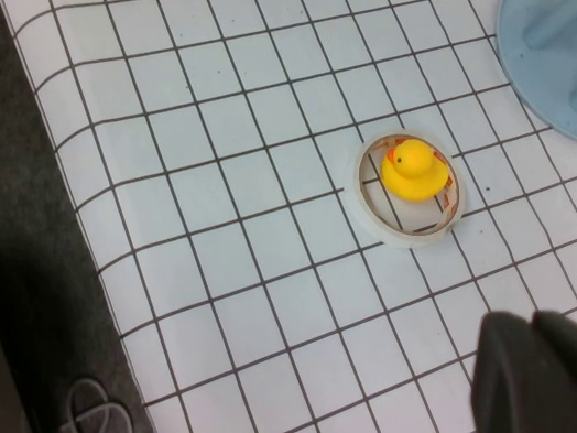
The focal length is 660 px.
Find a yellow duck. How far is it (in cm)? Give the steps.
Location: (413, 173)
Opposite edges: (390, 149), (435, 194)
Span in pixels = √((435 − 390)² + (194 − 149)²) = 64 px
Physical span ≈ 4.8 cm
Depth = focal length × physical span / span in pixels = 660 × 4.8 / 64 = 49.5 cm
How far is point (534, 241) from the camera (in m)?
0.525
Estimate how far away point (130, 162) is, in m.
0.462
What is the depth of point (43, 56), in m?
0.481
